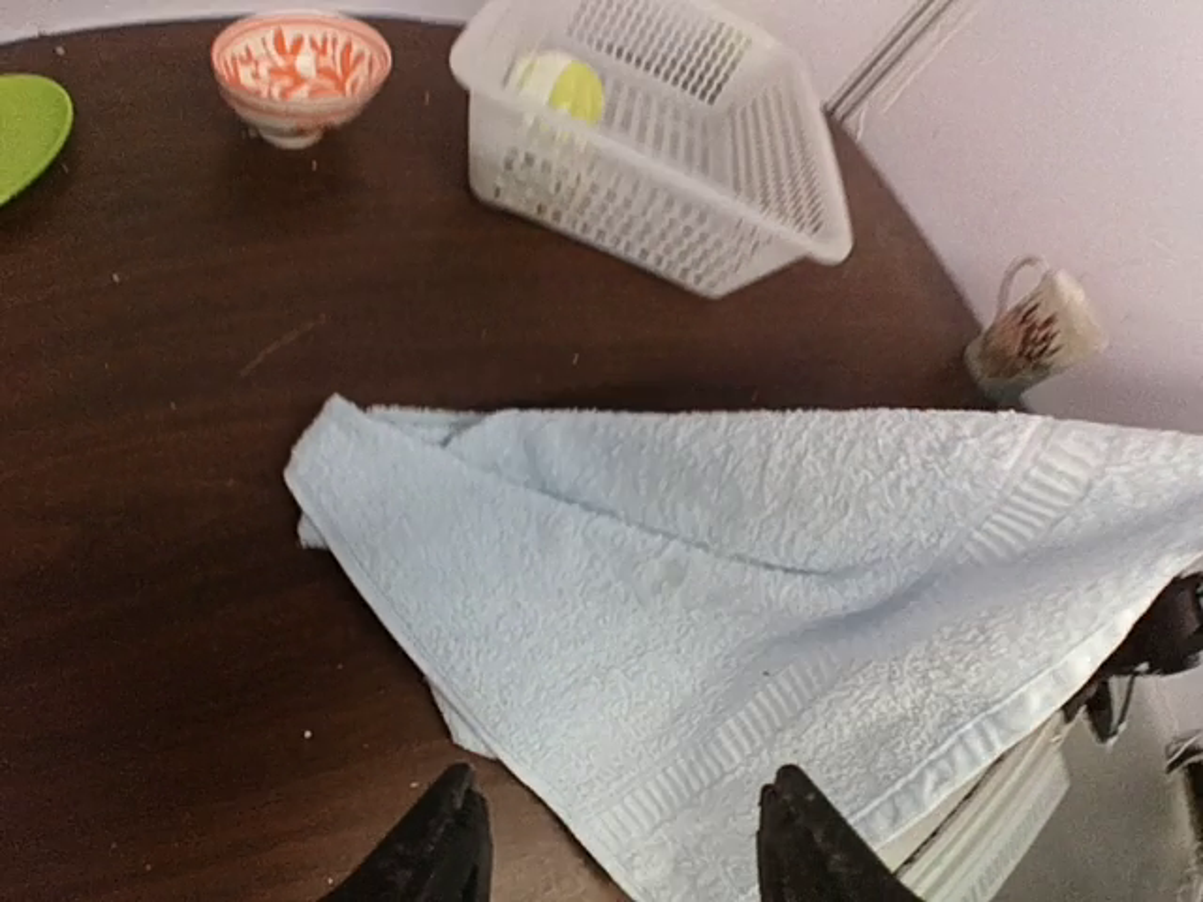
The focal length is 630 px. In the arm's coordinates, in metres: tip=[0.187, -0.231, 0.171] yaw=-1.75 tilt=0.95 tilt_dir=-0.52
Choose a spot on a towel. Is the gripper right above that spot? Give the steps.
Towel: at (653, 609)
Where the gripper would land: (444, 763)
Error right in the image ≈ 0.081 m
Error up in the image ≈ 0.071 m
Image right, in the arm's axes = (cos(yaw), sin(yaw)) = (cos(-1.75), sin(-1.75)) = (-0.178, -0.984)
Image up, in the arm's axes = (-sin(yaw), cos(yaw)) = (0.984, -0.178)
Move = error right × image right + error up × image up = 0.081 × (-0.178, -0.984) + 0.071 × (0.984, -0.178) = (0.055, -0.092) m
Target = tip + move = (0.187, -0.231) + (0.055, -0.092) = (0.242, -0.323) m
Distance to move = √(0.055² + (-0.092)²) = 0.107 m
Lined up (within 0.02 m)? 0.107 ≥ 0.02, so no
